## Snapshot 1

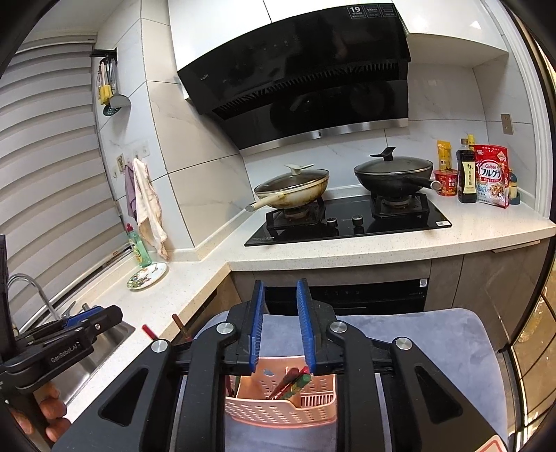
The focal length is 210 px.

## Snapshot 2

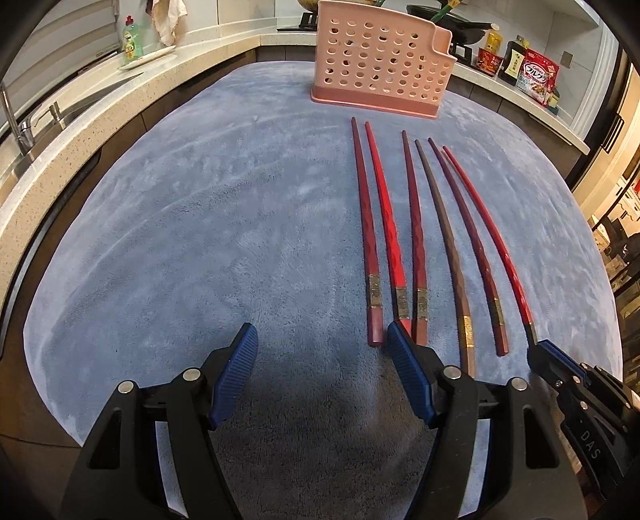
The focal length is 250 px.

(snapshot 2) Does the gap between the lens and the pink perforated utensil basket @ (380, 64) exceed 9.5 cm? yes
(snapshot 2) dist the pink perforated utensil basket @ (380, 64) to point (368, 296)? 27.6 cm
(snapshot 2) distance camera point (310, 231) 15.7 cm
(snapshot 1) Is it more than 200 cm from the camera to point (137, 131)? no
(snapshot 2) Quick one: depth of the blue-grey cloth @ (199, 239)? 14.7 cm
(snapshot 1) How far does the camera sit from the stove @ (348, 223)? 77.4 cm
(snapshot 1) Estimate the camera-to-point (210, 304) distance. 63.6 cm
